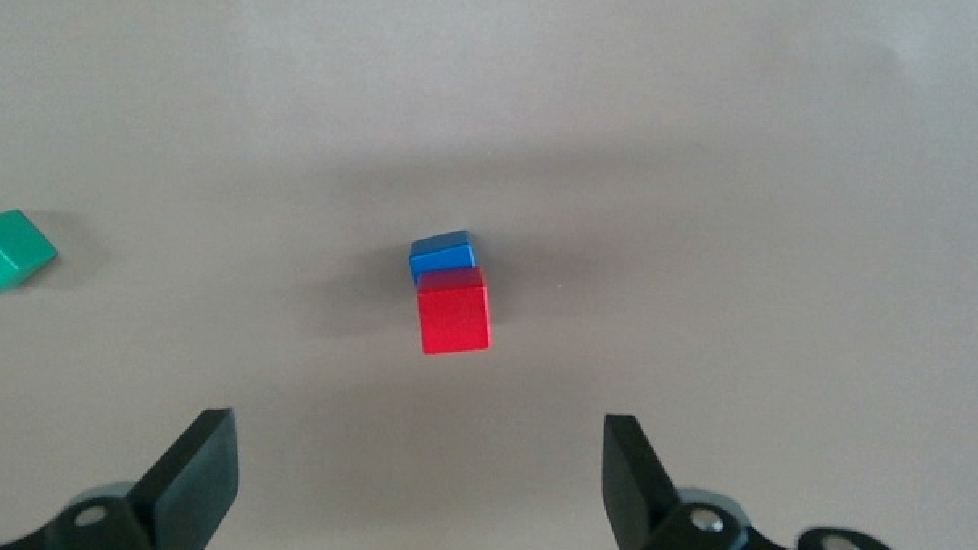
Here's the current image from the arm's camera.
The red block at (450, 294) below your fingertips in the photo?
no
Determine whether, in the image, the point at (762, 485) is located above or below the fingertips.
below
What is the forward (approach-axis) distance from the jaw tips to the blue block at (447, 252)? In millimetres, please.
approx. 325 mm
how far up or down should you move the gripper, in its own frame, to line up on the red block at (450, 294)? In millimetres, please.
39 mm down
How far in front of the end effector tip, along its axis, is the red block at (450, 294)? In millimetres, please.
approx. 275 mm
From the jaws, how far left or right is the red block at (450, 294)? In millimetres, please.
2 mm to the right
